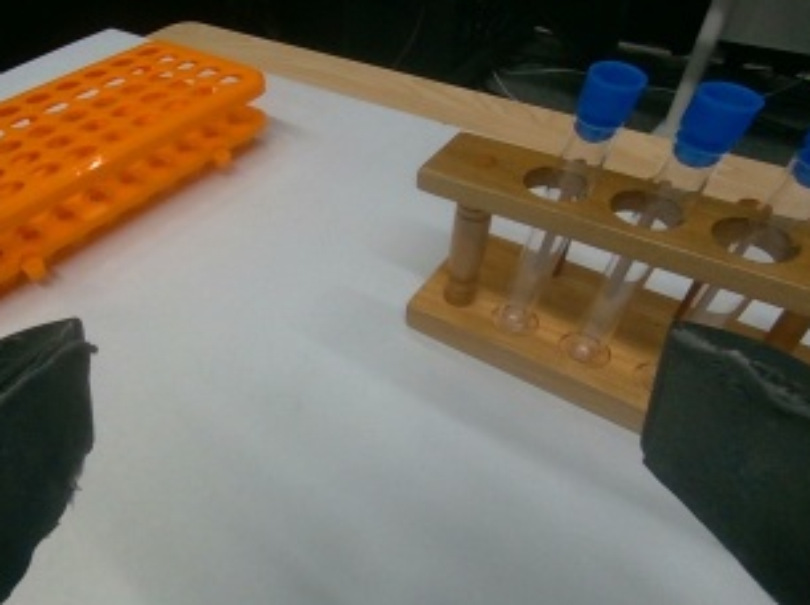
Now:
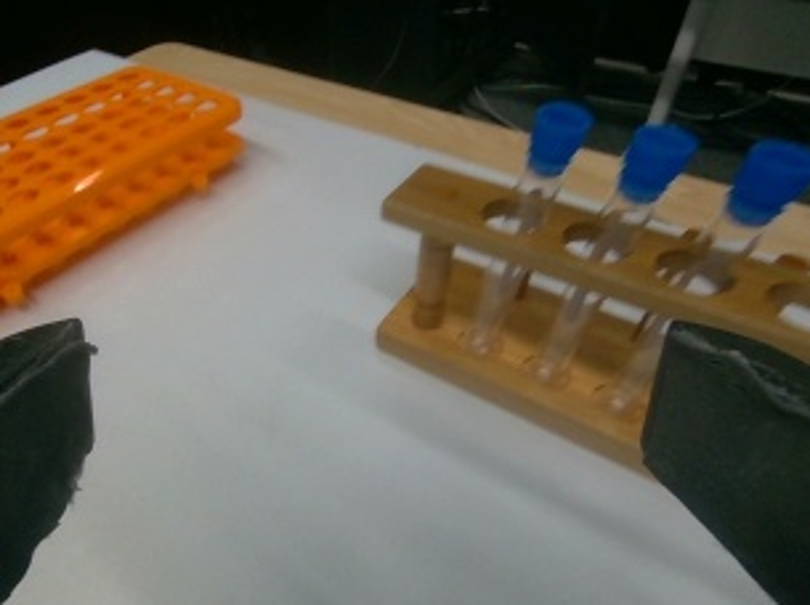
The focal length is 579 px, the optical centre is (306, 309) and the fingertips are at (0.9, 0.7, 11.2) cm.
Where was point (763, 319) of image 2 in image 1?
out of view
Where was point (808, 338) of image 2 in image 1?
out of view
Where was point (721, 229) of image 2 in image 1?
[787, 193]
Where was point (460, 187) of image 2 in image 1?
[500, 154]
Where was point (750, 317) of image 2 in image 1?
out of view
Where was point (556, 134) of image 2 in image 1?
[610, 92]
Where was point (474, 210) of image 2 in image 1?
[515, 177]
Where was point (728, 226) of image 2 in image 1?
[796, 189]
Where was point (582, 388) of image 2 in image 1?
[624, 366]
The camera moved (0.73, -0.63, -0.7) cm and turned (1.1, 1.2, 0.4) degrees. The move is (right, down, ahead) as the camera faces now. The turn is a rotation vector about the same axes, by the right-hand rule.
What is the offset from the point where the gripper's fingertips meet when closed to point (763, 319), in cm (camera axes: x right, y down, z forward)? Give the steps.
Match in image 1: out of view, so can't triangulate
Depth by eye ≈ 16.6 cm
Right of the camera = (x - centre x) × depth / focal length = (763 - 306) × 16.6 / 579 = 13.1 cm
Down from the camera = (y - centre y) × depth / focal length = (319 - 309) × 16.6 / 579 = 0.3 cm
From the fingertips = (right, down, depth) - fingertips = (13.1, 0.3, 16.6) - (0.9, 0.7, 11.2) = (12.2, -0.4, 5.4) cm
If I closed now, would that point be between the fingertips? no
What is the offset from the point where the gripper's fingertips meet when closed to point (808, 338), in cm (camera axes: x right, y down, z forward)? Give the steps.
Match in image 1: out of view, so can't triangulate
Depth by eye ≈ 16.1 cm
Right of the camera = (x - centre x) × depth / focal length = (808 - 306) × 16.1 / 579 = 14.0 cm
Down from the camera = (y - centre y) × depth / focal length = (338 - 309) × 16.1 / 579 = 0.8 cm
From the fingertips = (right, down, depth) - fingertips = (14.0, 0.8, 16.1) - (0.9, 0.7, 11.2) = (13.1, 0.1, 4.9) cm
If I closed now, would that point be between the fingertips? no
